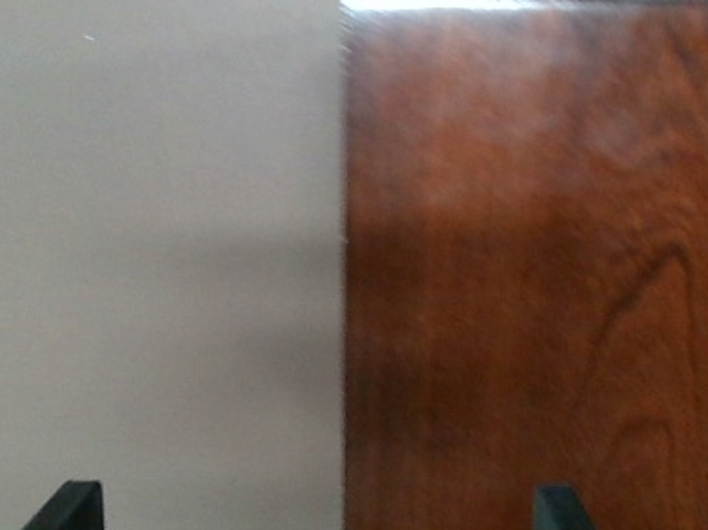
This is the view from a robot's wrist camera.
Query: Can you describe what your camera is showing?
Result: A close view of a plain pale grey surface on the left and a glossy reddish-brown wood-grain surface on the right, with two dark gripper fingertips at the bottom edge.
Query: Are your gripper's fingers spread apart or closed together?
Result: The gripper's fingers are spread apart.
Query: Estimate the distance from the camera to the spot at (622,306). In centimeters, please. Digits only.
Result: 35
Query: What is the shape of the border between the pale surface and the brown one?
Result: It is a straight line.
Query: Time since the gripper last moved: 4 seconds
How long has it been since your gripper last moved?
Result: 4 seconds
